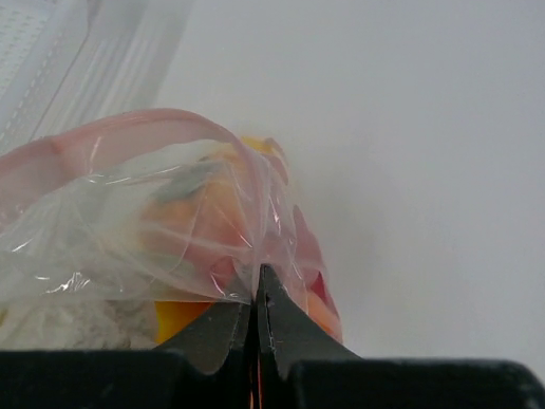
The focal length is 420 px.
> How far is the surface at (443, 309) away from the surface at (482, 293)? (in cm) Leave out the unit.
4.5
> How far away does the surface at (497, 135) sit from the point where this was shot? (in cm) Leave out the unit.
45.8
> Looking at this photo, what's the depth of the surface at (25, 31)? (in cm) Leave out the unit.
43.5
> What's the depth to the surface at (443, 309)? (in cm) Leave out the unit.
39.6
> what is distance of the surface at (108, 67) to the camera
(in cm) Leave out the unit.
43.4
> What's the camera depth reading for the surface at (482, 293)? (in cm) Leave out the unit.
40.5
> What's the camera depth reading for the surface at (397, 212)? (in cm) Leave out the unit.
42.0
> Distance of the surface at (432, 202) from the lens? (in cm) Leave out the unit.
42.7
